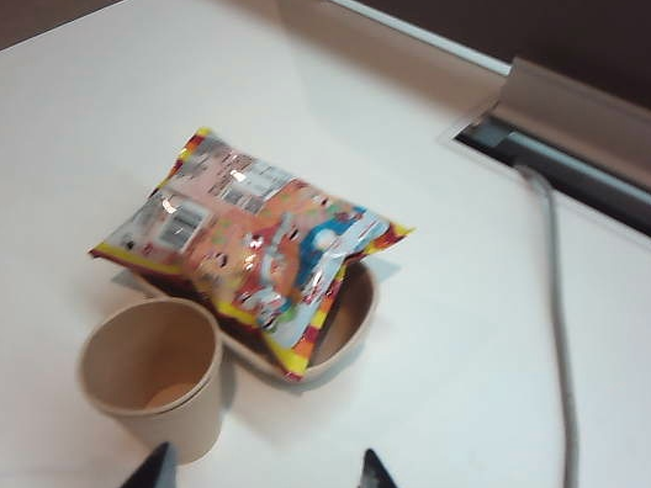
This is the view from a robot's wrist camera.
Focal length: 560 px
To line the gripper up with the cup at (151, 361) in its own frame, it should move 10.4 cm left and 17.6 cm down.
